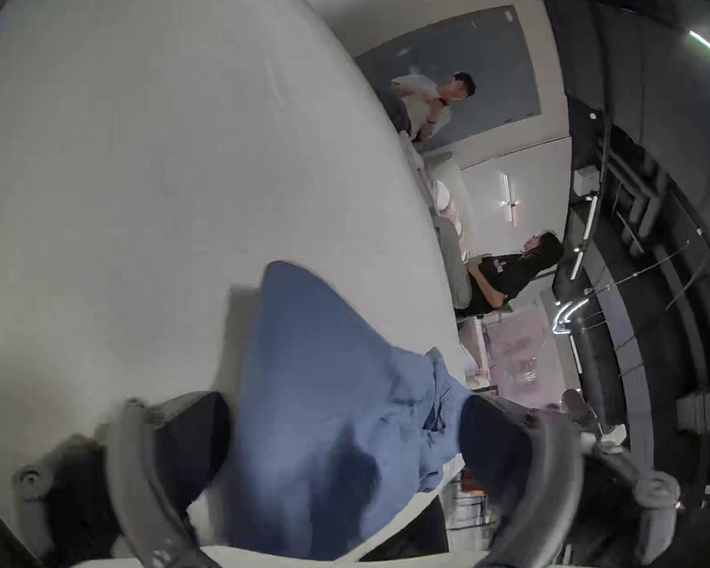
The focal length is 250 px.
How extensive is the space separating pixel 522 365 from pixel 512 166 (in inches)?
216.51

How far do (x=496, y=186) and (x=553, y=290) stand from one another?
4139mm

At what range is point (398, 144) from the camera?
1.002m

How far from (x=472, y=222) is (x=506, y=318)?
14.494 feet

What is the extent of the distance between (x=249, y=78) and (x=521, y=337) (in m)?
7.651

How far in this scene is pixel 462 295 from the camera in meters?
1.377

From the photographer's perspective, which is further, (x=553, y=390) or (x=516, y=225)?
(x=553, y=390)

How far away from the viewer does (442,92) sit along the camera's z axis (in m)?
1.426

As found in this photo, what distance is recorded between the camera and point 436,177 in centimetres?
280.8

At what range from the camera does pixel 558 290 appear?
16.321 ft

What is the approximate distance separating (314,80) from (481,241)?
438.5 cm

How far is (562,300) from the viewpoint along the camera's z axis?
4835 millimetres

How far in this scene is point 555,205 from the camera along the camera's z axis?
3.220 m

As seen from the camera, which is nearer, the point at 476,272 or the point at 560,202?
the point at 476,272

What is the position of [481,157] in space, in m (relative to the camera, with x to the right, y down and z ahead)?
(1.674, -1.656, 2.764)

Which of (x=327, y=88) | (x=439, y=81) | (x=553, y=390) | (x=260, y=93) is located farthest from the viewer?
(x=553, y=390)

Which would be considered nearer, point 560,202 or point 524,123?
point 524,123

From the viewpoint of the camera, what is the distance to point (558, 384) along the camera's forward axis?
4666 millimetres

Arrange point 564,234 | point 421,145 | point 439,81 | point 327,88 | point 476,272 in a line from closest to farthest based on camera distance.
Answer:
point 327,88 → point 476,272 → point 439,81 → point 421,145 → point 564,234

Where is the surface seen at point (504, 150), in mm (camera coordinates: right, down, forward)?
(1978, -1748, 2621)

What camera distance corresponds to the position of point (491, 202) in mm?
3333

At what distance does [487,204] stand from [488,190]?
0.821 ft

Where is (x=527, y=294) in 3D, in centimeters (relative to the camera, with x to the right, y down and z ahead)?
(447.7, 28.3, 551.2)
